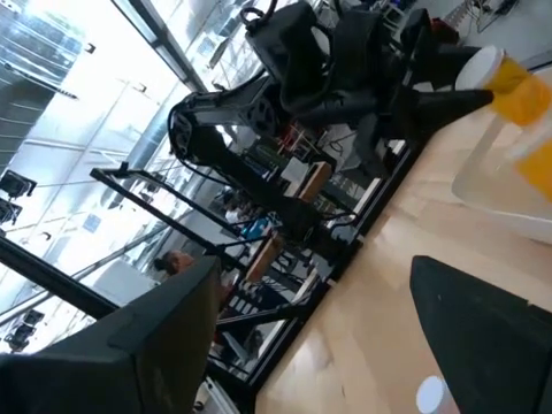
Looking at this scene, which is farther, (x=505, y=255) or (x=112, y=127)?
(x=112, y=127)

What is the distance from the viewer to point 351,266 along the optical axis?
73.3 cm

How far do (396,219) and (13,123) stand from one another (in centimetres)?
294.2

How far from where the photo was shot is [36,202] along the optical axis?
407.3cm

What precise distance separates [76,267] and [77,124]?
1.73 metres

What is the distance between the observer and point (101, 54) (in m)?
3.70

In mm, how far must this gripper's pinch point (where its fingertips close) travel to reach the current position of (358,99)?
289

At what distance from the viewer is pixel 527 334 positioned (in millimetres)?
62

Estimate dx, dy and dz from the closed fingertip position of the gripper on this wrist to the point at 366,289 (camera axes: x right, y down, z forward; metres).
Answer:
(0.135, 0.117, 0.500)

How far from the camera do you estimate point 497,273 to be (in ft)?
1.15

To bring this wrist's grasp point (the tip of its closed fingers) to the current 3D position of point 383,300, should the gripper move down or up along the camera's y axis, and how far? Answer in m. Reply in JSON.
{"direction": "down", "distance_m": 0.116}

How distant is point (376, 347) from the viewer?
0.47m

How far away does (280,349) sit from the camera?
804mm

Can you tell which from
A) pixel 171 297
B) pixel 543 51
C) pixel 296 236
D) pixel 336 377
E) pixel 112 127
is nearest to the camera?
pixel 171 297

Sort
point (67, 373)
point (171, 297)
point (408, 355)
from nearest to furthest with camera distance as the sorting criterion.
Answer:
point (67, 373), point (171, 297), point (408, 355)

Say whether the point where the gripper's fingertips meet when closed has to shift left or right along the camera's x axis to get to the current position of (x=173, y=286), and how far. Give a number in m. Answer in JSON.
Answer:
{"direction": "left", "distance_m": 0.036}

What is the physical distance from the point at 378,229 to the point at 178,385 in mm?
685

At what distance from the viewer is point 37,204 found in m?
4.10

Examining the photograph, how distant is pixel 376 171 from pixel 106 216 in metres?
4.94

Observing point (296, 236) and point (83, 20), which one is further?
point (83, 20)

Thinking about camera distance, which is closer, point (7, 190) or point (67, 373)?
point (67, 373)

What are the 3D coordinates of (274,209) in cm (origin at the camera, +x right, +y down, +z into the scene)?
(-0.2, 0.5, 72.6)

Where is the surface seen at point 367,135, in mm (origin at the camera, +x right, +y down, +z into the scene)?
(81, -64, 326)

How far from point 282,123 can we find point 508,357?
16.23 inches

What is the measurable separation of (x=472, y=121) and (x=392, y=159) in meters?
0.36

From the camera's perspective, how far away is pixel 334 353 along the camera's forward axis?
57.5cm

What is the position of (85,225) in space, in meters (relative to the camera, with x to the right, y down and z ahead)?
(-2.352, 0.235, 4.679)
